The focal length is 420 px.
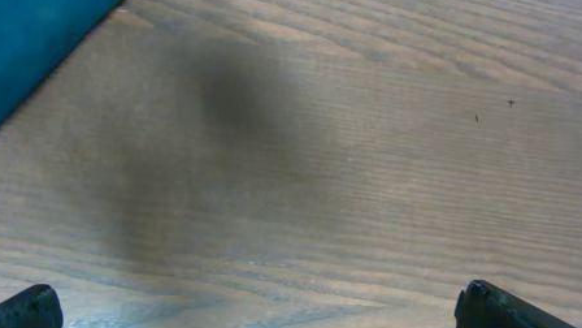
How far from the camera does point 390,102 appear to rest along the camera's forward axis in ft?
1.07

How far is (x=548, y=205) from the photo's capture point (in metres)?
0.34

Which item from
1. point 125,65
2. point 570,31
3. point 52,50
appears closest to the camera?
point 52,50

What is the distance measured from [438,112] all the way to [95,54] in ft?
0.84

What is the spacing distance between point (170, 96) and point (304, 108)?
95mm

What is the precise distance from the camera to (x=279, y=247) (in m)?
0.27

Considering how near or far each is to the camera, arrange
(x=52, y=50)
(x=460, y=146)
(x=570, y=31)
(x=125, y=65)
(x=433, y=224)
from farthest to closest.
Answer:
(x=570, y=31), (x=460, y=146), (x=433, y=224), (x=125, y=65), (x=52, y=50)

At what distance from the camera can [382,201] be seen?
30.2 centimetres

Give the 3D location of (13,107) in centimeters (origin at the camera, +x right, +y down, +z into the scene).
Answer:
(-17.0, -3.5, 24.5)

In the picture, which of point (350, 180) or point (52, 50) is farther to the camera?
point (350, 180)

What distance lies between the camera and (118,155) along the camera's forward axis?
0.26 m

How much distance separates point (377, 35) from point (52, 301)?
30.7 cm

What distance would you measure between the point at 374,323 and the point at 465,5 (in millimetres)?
274

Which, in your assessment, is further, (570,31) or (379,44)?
(570,31)

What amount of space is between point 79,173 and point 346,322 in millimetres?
192

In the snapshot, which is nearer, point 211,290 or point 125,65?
point 211,290

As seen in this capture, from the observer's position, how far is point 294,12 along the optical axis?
0.33m

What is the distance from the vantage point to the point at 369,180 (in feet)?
1.00

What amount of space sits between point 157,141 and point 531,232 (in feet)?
0.92

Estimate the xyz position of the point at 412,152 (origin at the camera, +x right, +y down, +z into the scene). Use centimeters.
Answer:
(8.9, -0.8, 31.9)

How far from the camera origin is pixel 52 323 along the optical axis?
90 mm

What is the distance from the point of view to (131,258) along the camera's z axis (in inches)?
9.79

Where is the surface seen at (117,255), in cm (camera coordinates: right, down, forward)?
(-10.4, 5.5, 24.7)
